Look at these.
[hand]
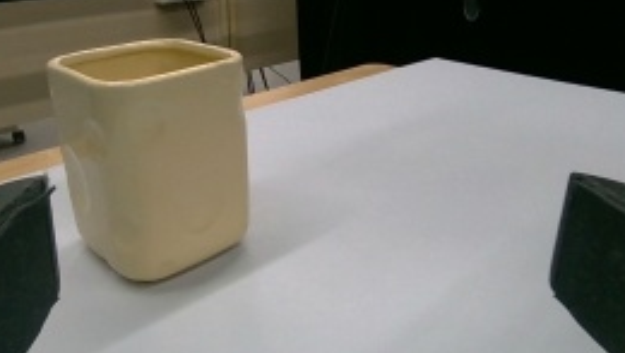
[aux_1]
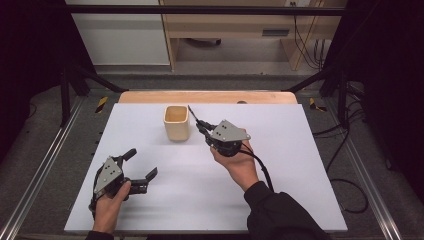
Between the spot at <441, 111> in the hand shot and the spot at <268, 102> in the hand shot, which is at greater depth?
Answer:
spot at <268, 102> in the hand shot
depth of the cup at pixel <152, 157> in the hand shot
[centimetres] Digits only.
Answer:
23.1
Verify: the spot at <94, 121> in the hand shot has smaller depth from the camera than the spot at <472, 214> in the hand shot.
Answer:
Yes
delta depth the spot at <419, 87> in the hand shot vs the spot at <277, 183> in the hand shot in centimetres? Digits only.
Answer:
22.1
